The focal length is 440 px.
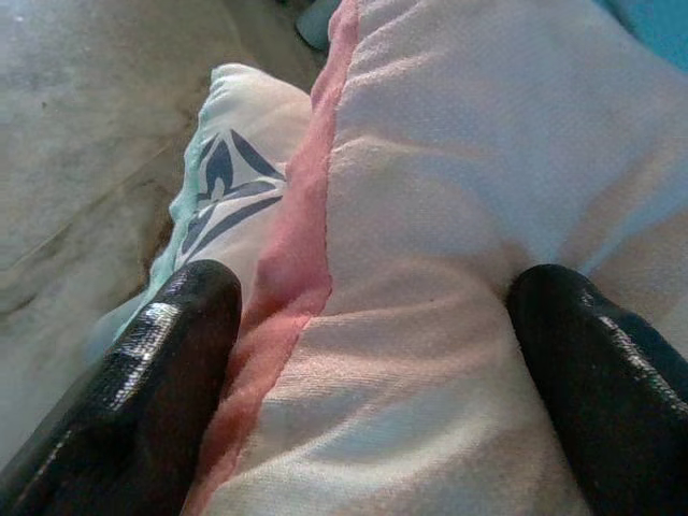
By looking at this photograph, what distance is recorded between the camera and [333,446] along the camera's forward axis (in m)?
0.069

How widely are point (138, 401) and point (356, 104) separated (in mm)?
76

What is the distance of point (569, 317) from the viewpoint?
78mm

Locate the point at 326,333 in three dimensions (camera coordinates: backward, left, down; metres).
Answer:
(-0.082, 0.004, 0.014)

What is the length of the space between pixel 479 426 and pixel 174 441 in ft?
0.158

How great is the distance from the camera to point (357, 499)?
2.44 inches

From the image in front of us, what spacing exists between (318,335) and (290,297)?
0.014m

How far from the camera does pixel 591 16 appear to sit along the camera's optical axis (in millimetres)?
106

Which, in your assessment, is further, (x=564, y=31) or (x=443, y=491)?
(x=564, y=31)

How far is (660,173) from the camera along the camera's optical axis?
3.85 inches

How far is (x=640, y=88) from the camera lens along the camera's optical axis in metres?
0.101

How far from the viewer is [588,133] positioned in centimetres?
10.2

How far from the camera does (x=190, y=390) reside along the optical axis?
7.2 centimetres

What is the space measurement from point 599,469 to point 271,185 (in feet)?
0.514

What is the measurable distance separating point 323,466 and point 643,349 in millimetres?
52

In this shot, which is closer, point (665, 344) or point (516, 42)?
point (665, 344)

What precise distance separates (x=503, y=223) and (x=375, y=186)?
0.030 m

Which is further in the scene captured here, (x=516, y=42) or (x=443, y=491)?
(x=516, y=42)

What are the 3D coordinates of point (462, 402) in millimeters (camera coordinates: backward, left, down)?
(-74, -20, 25)

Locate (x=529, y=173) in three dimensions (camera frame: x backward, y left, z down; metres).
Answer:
(-0.101, -0.042, -0.019)

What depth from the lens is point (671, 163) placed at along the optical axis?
3.81 inches
